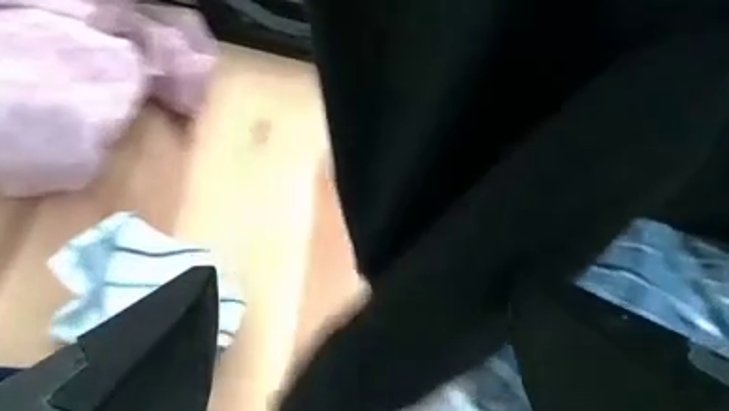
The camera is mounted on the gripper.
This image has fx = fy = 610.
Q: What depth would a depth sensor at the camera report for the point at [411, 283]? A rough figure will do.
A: 110 millimetres
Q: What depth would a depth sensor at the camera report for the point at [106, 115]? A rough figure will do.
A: 337 millimetres
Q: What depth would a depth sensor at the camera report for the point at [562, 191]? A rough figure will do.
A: 101 millimetres
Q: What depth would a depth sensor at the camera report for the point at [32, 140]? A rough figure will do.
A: 324 millimetres
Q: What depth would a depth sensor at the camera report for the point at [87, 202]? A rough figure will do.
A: 392 millimetres
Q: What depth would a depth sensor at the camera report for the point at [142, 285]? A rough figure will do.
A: 354 millimetres
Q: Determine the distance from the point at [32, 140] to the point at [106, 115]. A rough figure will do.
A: 43 millimetres
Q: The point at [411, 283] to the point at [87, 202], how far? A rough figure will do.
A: 343 millimetres
